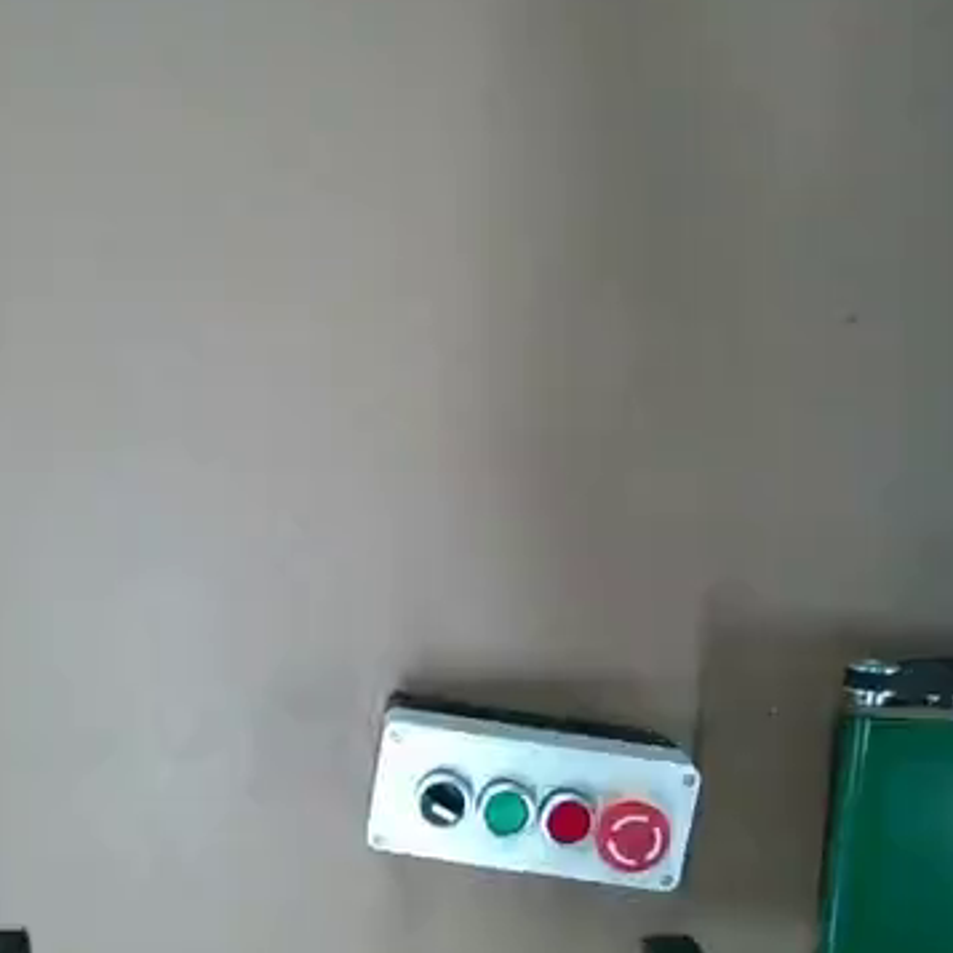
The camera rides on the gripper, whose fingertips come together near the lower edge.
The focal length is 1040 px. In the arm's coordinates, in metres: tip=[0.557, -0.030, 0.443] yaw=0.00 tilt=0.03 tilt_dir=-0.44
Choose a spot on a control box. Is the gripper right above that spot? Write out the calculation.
Control box: pixel (487, 788)
Spot straight below the gripper: (374, 594)
Error right in the picture: about 0.059 m
Error up in the picture: about -0.094 m
Picture right, in the arm's axes = (cos(yaw), sin(yaw)) = (cos(0.00), sin(0.00)) = (1.000, 0.000)
Picture up, in the arm's axes = (-sin(yaw), cos(yaw)) = (0.000, 1.000)
Move = error right * picture right + error up * picture up = 0.059 * (1.000, 0.000) + (-0.094) * (0.000, 1.000) = (0.059, -0.094) m
Goal = tip + move = (0.557, -0.030) + (0.059, -0.094) = (0.616, -0.124) m
Length of the move = sqrt(0.059^2 + (-0.094)^2) = 0.111 m
Lined up (within 0.02 m)? 0.111 >= 0.02, so no
